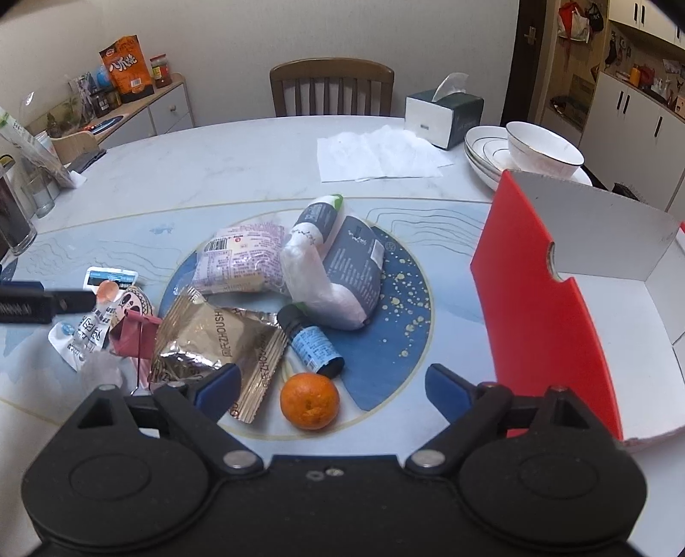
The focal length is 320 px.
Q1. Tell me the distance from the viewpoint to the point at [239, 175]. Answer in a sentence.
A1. The photo places the point at [239, 175] at a depth of 0.415 m.

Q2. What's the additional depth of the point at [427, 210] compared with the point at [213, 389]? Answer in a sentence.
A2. How much farther the point at [427, 210] is than the point at [213, 389] from the camera: 0.252 m.

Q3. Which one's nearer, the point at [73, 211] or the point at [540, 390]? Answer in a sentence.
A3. Looking at the point at [73, 211] and the point at [540, 390], the camera sits closer to the point at [540, 390].

